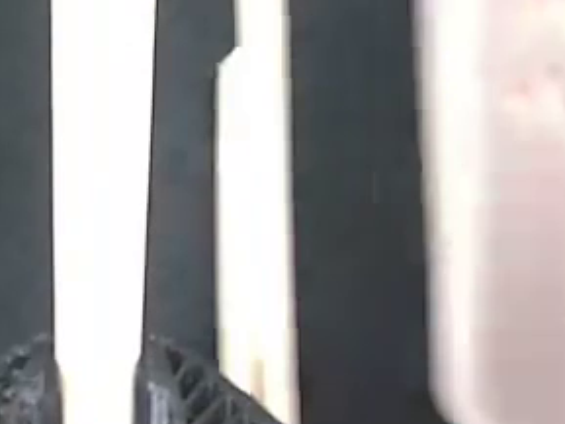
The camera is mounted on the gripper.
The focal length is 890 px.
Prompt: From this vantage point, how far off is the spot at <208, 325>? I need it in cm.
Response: 19

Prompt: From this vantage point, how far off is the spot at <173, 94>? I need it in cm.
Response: 18

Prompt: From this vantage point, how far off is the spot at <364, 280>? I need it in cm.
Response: 20

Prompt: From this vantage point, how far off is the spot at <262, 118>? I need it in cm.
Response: 19

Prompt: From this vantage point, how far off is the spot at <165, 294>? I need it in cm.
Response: 19

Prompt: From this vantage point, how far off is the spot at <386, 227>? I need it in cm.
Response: 20

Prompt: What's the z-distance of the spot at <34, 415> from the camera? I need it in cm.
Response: 11

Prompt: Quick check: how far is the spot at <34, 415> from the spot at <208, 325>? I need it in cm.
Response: 9

